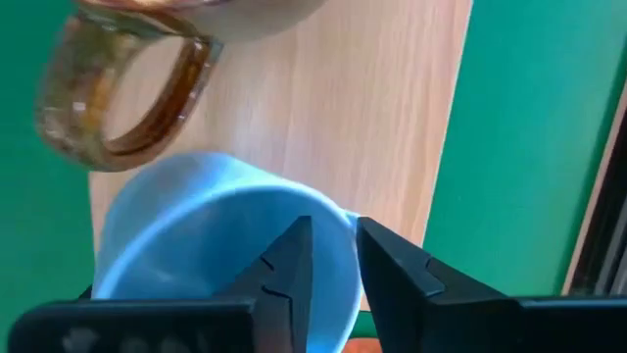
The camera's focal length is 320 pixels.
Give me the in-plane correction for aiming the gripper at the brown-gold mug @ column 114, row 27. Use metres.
left: 0.053, up: 0.062
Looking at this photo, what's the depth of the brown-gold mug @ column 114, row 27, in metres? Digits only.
0.068
